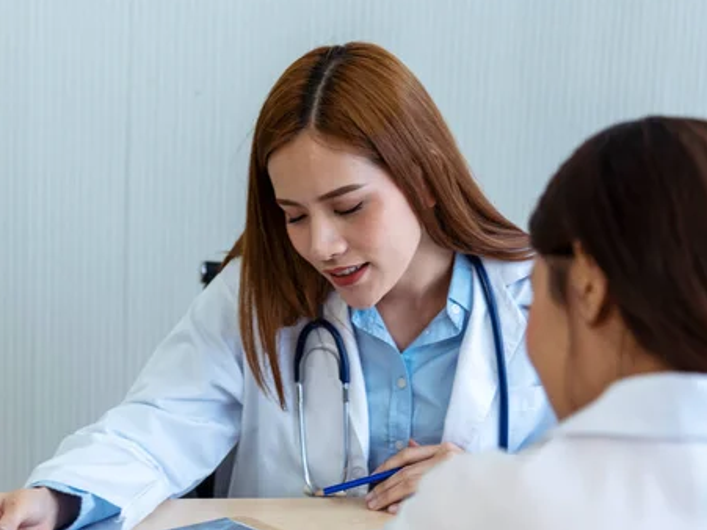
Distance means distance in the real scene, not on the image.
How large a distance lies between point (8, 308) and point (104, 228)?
0.89ft

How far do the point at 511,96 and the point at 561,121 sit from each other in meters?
0.13

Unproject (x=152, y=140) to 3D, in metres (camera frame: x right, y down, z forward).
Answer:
(-0.44, -0.27, 2.27)

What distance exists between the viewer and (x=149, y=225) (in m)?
2.29

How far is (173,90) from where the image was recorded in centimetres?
227

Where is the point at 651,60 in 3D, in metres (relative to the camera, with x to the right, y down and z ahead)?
(0.70, -0.48, 2.46)

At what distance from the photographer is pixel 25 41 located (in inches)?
86.2

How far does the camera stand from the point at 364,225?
56.1 inches

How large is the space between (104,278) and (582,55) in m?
1.21

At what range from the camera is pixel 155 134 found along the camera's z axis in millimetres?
2273

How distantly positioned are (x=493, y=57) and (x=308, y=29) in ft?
1.44

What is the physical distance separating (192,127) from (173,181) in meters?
0.12

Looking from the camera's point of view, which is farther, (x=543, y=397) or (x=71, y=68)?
(x=71, y=68)

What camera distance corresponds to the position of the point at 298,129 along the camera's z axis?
4.62ft

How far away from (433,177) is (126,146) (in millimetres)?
1002

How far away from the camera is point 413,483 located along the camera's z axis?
1.35m

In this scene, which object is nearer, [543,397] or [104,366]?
[543,397]

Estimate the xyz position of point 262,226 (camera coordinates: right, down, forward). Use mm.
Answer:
(-134, -57, 1527)

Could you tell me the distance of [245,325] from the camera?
1511mm

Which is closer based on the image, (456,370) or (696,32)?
(456,370)

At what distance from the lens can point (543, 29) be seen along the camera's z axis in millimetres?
2436
